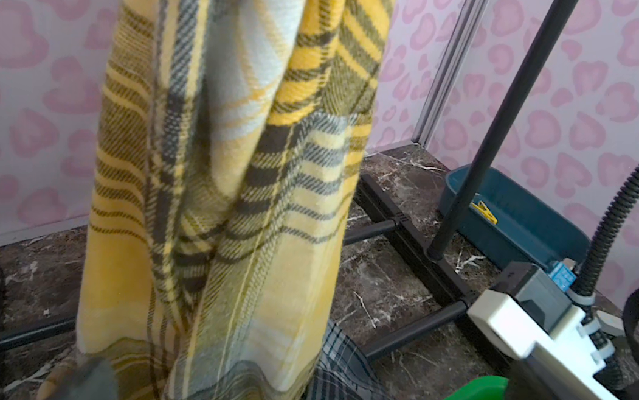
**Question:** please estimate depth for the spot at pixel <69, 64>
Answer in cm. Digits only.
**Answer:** 47.0

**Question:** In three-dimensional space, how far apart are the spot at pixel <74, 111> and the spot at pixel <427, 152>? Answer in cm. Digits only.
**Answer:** 71.7

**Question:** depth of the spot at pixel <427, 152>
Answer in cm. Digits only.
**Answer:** 95.1

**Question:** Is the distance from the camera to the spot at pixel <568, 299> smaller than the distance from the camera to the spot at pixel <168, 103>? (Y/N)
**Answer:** N

